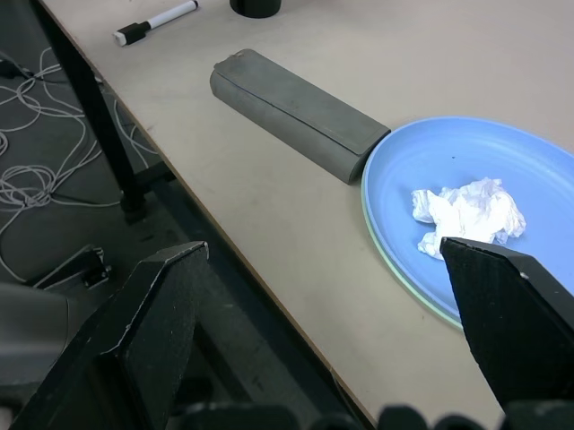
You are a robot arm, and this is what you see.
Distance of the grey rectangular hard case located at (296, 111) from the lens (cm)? Roughly 27.3 centimeters from the viewpoint.
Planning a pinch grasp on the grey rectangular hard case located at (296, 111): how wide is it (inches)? Approximately 2.1 inches.
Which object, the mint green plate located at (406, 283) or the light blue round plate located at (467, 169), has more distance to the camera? The light blue round plate is the more distant one.
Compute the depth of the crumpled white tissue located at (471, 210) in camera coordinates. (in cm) I'd estimate 22.3 centimeters.
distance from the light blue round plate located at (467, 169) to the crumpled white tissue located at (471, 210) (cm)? approx 6.5 centimeters
